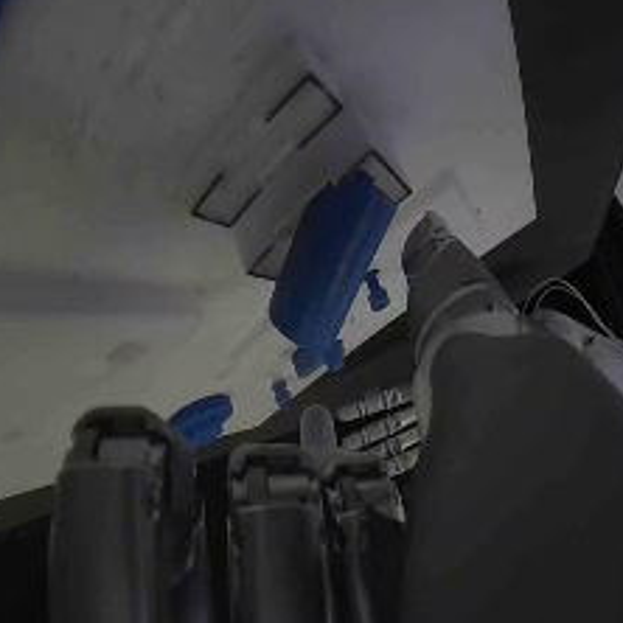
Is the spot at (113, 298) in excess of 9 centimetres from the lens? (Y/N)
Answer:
Y
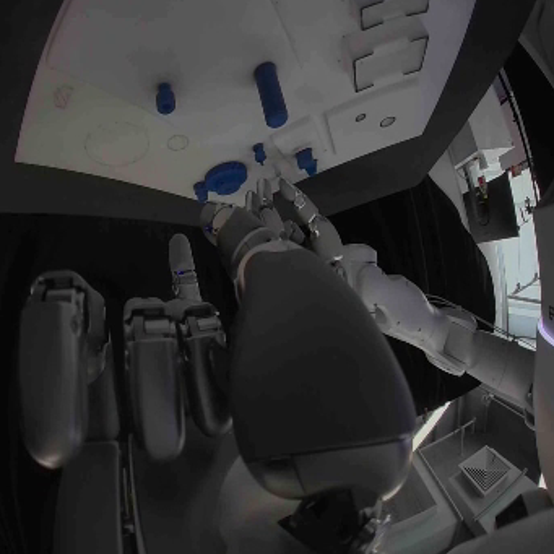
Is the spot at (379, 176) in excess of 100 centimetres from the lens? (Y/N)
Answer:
N
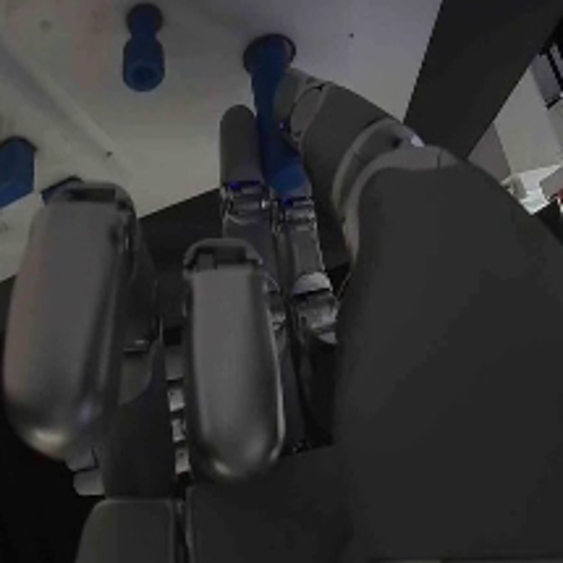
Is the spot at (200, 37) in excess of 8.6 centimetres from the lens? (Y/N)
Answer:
Y
